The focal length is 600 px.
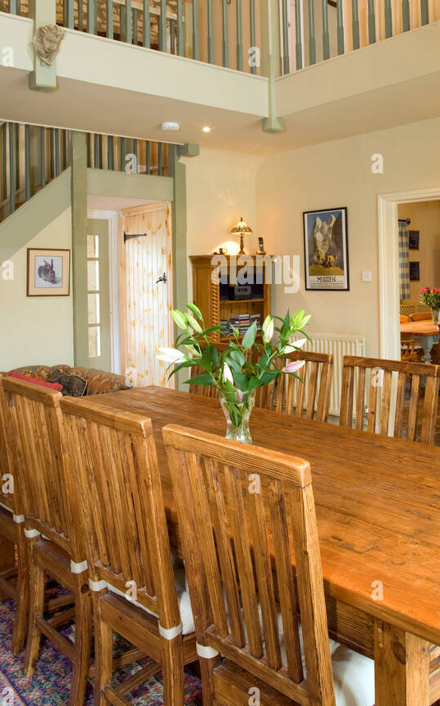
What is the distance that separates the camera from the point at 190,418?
273 cm

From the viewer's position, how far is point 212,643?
153cm

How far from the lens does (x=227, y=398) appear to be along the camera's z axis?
6.73ft

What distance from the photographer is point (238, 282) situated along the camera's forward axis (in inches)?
245

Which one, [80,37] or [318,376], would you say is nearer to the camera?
[318,376]

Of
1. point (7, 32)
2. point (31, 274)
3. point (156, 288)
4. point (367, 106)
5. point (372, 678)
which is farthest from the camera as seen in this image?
point (156, 288)

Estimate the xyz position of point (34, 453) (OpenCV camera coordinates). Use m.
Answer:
(-0.63, 0.34, 2.13)

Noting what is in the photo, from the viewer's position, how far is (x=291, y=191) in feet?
20.4

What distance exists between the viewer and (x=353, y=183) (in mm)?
5532

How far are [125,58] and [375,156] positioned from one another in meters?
2.46

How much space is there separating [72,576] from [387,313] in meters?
4.02

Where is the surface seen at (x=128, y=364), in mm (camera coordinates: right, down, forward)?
(-1053, 114, 7102)

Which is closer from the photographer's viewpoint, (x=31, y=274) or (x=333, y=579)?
(x=333, y=579)

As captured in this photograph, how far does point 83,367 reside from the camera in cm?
559

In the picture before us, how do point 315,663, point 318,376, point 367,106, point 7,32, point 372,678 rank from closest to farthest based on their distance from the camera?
point 315,663 → point 372,678 → point 318,376 → point 7,32 → point 367,106

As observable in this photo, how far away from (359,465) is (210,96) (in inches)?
131

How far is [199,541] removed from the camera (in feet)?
4.79

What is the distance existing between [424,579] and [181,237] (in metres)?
5.21

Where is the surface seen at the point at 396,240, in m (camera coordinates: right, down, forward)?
(1.62, -1.03, 5.37)

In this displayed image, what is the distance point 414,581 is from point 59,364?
4787 millimetres

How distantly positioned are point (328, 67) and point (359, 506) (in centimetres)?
362

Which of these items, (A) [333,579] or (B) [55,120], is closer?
(A) [333,579]

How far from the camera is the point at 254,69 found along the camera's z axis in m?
5.13
